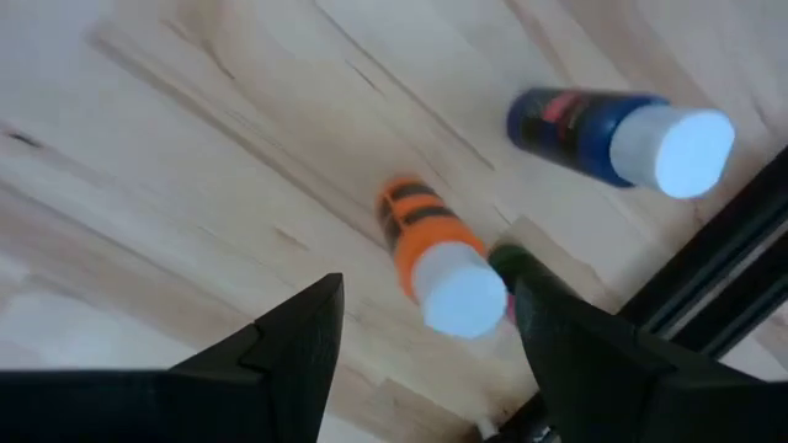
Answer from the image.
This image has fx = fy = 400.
Q1. Which half of the picture (right or left) would you mask so that the bottle at pixel (633, 140) stays visible?
A1. left

Q2. In a right-to-left scan of the image, is the bottle at pixel (633, 140) met before or after the midpoint?
A2. before

Q3. After a vertical cut through the gripper's center, which piece, right or left, should I keep to hold on to the white cap at pixel (671, 143)?
A3. right

